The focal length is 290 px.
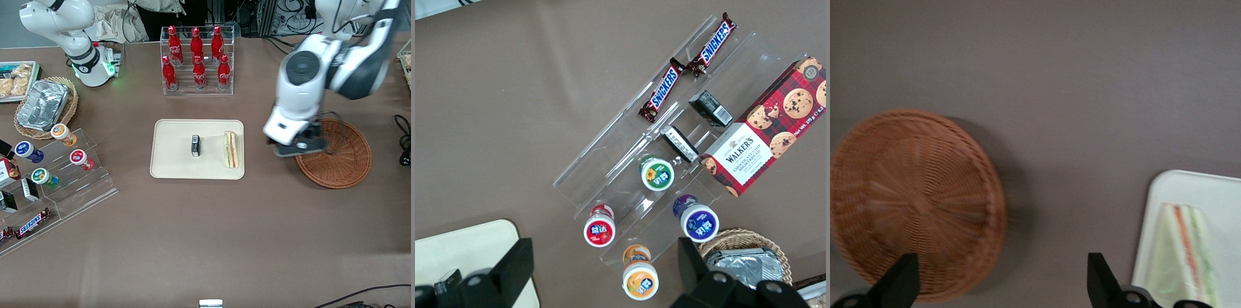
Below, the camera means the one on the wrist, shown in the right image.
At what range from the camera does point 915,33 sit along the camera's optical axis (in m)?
0.452

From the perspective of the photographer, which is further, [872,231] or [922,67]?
[872,231]

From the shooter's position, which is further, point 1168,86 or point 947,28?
point 947,28

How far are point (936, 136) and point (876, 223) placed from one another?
0.190 metres

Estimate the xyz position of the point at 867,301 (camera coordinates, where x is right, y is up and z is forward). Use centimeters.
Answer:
(-6.3, -5.5, 10.7)

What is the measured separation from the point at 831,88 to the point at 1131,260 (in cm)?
55.8

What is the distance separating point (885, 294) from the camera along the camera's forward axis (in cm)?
11.6

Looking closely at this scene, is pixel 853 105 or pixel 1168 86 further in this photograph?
pixel 853 105

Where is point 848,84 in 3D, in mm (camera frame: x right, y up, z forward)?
(-310, 116, 483)

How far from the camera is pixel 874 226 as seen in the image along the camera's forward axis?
0.488 m

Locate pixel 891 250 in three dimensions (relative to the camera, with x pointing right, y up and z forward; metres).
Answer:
(-0.244, -0.164, 0.487)

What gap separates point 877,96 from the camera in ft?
1.560

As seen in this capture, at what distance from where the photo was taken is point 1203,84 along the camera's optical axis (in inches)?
15.24

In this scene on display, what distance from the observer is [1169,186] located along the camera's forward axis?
0.406 metres

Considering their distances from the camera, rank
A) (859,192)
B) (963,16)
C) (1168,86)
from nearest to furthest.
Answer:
(1168,86), (963,16), (859,192)

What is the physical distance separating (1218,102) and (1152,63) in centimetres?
10.1

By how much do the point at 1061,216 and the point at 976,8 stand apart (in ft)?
1.099

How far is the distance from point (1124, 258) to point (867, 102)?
0.478 m

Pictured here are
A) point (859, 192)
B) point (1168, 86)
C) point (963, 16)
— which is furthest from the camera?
point (859, 192)

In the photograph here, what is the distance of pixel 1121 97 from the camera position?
1.339 ft

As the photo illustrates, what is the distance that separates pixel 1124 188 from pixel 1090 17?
0.245 metres

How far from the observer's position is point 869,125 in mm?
426

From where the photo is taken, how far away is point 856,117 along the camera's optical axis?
487 millimetres
